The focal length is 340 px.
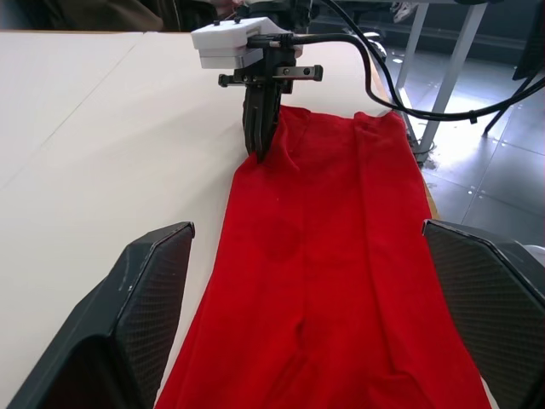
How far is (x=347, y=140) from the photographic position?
35.6 cm

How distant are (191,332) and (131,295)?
15.8cm

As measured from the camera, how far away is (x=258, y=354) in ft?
0.628

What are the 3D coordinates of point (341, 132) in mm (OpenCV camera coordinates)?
(75, -78, 367)

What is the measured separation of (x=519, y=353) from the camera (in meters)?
0.063

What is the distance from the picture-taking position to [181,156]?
1.143ft

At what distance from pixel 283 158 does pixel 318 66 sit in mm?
94

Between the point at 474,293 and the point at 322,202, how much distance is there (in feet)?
0.704

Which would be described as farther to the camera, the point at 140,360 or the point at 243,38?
the point at 243,38

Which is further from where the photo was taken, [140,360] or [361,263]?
[361,263]

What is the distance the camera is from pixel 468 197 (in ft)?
3.851

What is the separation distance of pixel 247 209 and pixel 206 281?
72 mm

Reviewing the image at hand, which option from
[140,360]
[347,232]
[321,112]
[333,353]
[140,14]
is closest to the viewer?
[140,360]

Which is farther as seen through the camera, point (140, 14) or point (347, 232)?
point (140, 14)

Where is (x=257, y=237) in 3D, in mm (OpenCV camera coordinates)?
(-12, 26, 258)

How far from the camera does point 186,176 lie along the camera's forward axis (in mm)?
323

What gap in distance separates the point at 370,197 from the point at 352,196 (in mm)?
15

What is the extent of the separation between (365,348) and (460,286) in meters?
0.129

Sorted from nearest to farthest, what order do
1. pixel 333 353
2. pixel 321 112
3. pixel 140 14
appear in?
pixel 333 353 → pixel 321 112 → pixel 140 14

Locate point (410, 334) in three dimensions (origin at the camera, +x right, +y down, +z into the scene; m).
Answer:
(0.080, 0.076, 0.194)

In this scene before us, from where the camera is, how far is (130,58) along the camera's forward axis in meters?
0.573

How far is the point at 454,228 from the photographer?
0.279 feet

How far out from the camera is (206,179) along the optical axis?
31.9 cm
